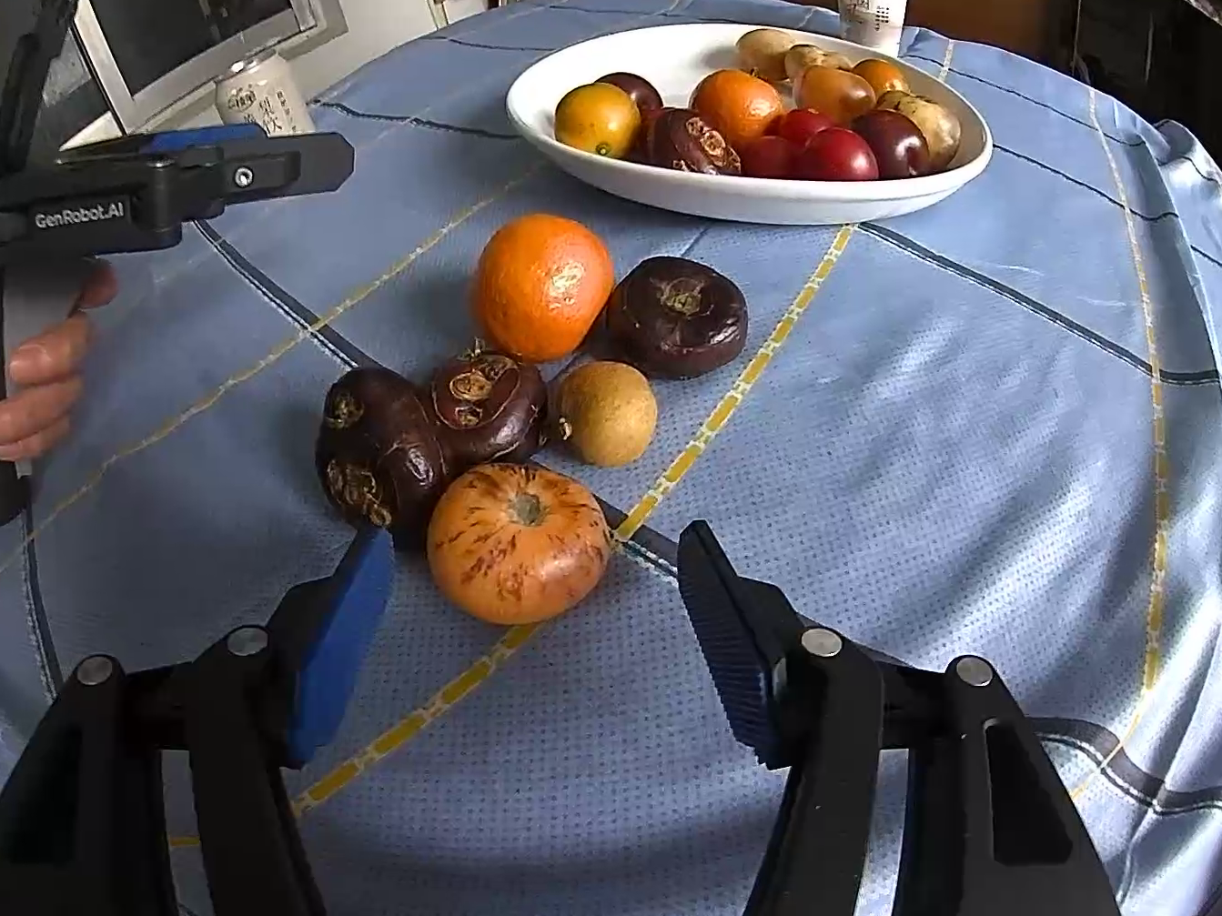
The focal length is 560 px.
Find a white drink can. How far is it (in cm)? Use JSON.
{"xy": [258, 91], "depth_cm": 32.7}
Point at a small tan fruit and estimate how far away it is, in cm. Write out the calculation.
Location: (607, 403)
Endpoints: (606, 361), (606, 466)
Size in the image = 466 - 361 = 105 px
Real size ≈ 2.8 cm
Depth = focal length × real size / size in the image = 560 × 2.8 / 105 = 14.9 cm
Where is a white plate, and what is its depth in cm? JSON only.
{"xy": [672, 58], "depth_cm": 33.0}
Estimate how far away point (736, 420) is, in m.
0.16
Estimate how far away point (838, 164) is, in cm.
17.4
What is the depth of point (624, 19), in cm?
49.5
